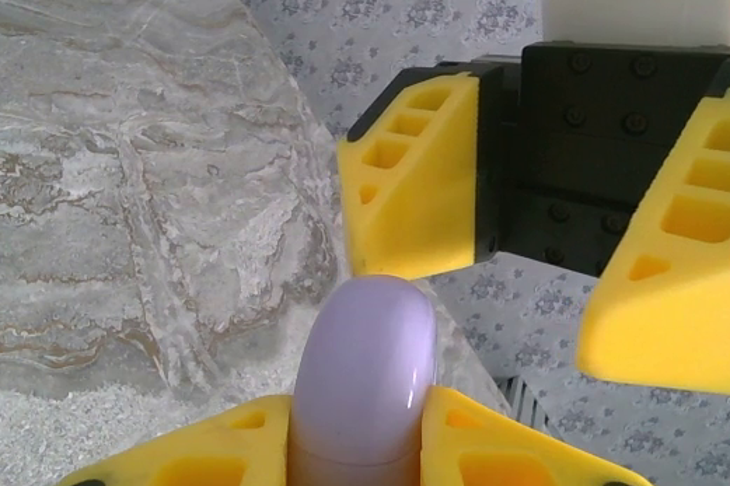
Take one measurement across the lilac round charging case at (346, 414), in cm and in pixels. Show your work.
Actual size ≈ 1.9 cm
Endpoints: (291, 407), (419, 425)
Apparent size = √((419 - 291)² + (425 - 407)²) = 129 px
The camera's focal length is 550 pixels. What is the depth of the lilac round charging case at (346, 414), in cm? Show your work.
Distance = focal length × actual size / apparent size = 550 × 1.9 / 129 = 8.1 cm
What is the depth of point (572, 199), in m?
0.158
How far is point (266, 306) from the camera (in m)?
0.461
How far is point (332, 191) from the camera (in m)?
0.636
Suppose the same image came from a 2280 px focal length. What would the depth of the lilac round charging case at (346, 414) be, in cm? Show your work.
Distance = focal length × actual size / apparent size = 2280 × 1.9 / 129 = 33.6 cm
